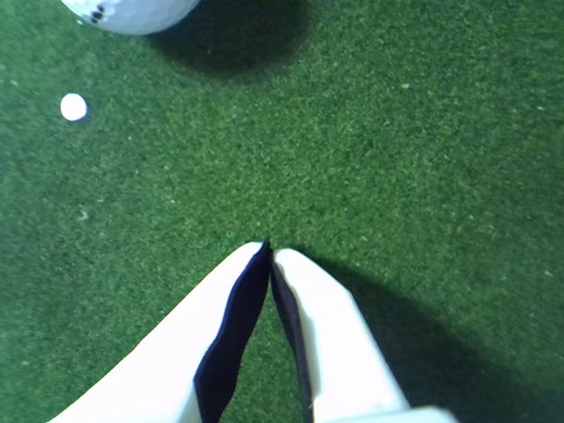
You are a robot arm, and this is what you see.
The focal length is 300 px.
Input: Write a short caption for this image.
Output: Gripper over green turf near a golf ball
Input: please estimate depth for the green turf near (396, 177)
I need it in inches.
Output: 4.4
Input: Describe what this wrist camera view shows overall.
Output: A gripper with two white fingers lined with dark pads reaches in from the bottom over a green, turf-like surface. A dimpled white golf ball is partly cut off at the top left, and a small white dot sits just below it. Shadows fall on the turf beside the ball and the gripper.
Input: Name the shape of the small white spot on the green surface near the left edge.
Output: Round
